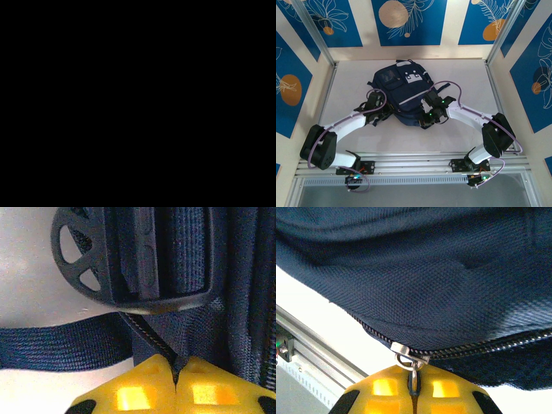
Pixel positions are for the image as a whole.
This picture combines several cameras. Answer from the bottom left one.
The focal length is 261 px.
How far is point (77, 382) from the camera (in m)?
0.143
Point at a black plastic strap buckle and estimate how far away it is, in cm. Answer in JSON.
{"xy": [134, 241], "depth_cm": 6.9}
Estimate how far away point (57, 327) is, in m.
0.119
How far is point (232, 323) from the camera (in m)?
0.082
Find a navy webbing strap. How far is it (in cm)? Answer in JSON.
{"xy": [35, 346], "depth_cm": 11.7}
